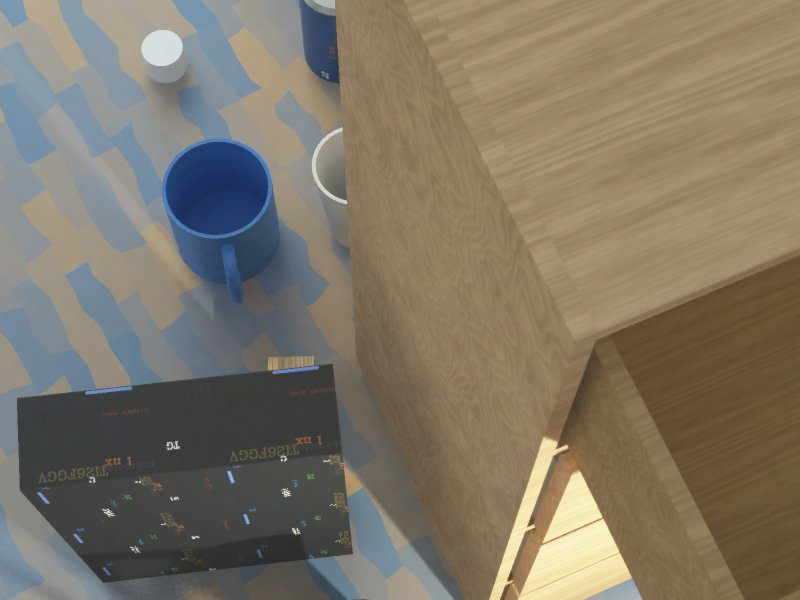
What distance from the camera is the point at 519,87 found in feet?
2.045

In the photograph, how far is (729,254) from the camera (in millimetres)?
598

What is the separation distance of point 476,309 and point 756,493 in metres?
0.156

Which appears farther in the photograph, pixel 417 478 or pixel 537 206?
pixel 417 478

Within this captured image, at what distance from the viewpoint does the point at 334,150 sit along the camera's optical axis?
4.135 ft

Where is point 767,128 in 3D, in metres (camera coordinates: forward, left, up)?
(0.618, -0.145, 0.067)

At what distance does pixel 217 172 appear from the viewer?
130.8cm

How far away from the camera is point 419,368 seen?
983 mm

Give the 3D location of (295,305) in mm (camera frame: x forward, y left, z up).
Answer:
(1311, 87, -5)

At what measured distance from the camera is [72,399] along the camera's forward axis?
969 mm

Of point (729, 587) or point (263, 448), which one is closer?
point (729, 587)

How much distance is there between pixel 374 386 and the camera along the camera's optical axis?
4.098 feet

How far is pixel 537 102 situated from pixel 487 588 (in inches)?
20.89

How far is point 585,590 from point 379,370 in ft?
0.736

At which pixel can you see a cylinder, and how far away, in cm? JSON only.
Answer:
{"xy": [164, 56], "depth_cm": 135.9}

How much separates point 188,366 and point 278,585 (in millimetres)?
197

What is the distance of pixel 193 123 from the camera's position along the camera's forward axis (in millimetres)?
1371

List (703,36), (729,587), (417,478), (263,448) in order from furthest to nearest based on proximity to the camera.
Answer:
1. (417,478)
2. (263,448)
3. (703,36)
4. (729,587)
